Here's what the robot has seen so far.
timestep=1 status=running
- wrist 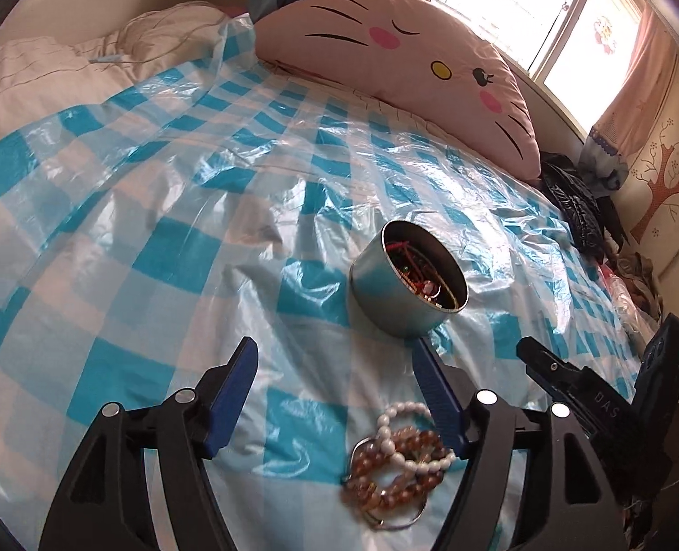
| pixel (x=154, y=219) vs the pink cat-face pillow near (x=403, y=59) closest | Pixel (x=154, y=219). |
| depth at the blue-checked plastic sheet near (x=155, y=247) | 17.1 cm. |
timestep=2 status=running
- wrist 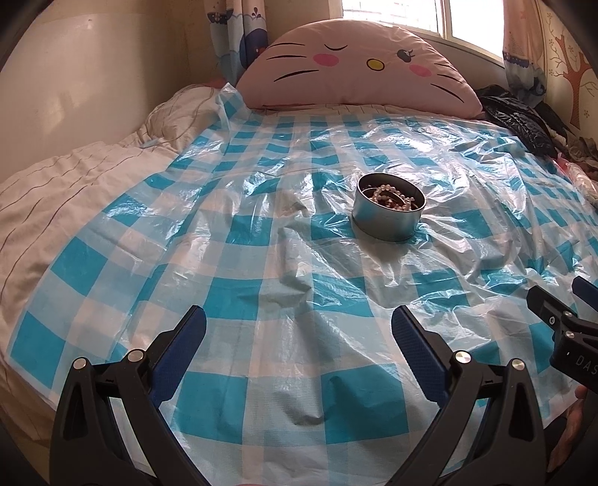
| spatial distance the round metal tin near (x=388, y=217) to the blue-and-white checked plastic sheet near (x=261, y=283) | 16.8 cm. |
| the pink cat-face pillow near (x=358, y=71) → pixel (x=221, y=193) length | 77.1 cm. |
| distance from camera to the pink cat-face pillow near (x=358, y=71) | 69.1 cm. |
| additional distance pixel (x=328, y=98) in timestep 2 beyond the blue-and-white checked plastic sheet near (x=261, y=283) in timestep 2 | 54.9 cm. |
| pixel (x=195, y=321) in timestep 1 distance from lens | 15.8 cm. |
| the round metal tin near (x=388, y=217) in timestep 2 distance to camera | 26.3 cm. |
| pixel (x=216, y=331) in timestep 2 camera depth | 18.8 cm. |
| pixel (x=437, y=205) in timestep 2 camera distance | 31.4 cm. |
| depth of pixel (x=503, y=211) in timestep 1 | 56.9 cm. |
